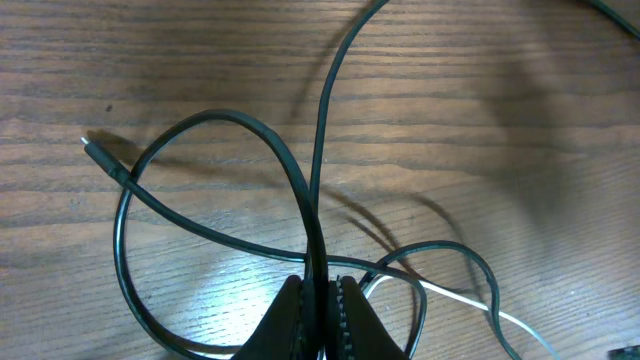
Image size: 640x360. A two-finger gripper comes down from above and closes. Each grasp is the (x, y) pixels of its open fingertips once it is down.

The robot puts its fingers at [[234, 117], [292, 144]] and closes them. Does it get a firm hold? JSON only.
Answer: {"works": false, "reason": "slips"}

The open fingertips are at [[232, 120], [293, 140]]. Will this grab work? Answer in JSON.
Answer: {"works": false, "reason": "slips"}

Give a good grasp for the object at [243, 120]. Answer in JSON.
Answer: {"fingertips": [[253, 149], [273, 113]]}

